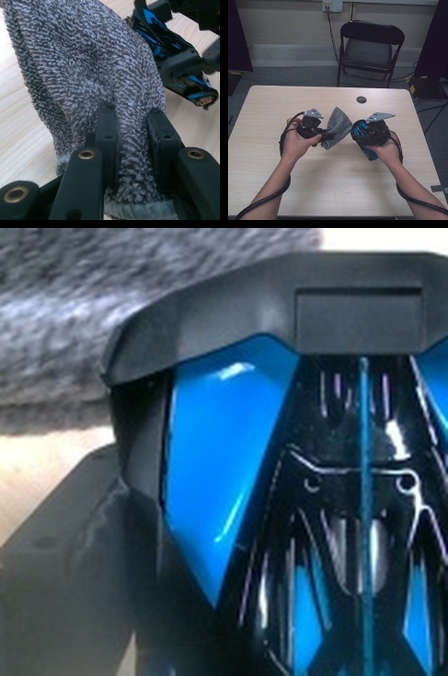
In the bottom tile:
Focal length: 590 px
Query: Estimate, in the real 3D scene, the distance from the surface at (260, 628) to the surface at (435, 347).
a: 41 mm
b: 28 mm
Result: a: 41 mm
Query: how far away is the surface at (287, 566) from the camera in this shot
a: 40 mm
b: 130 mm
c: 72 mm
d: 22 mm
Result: c: 72 mm
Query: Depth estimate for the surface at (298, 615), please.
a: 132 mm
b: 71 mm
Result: b: 71 mm
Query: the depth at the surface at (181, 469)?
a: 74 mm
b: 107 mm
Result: a: 74 mm
